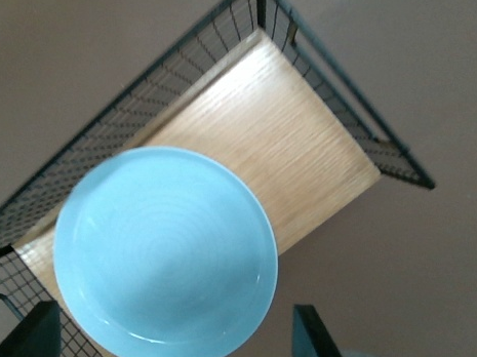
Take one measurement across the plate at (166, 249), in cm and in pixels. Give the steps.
Actual size ≈ 18.6 cm
Edges: (54, 258), (276, 258)
Size in the image = 276 - 54 = 222 px
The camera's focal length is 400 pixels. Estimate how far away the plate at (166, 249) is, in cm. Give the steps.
Depth = focal length · actual size / size in the image = 400 · 18.6 / 222 = 33.5 cm
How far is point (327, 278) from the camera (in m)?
0.484
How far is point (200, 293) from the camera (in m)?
0.333
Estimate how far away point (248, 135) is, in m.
0.320
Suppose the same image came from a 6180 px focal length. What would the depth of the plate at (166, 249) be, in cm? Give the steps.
Depth = focal length · actual size / size in the image = 6180 · 18.6 / 222 = 517.8 cm
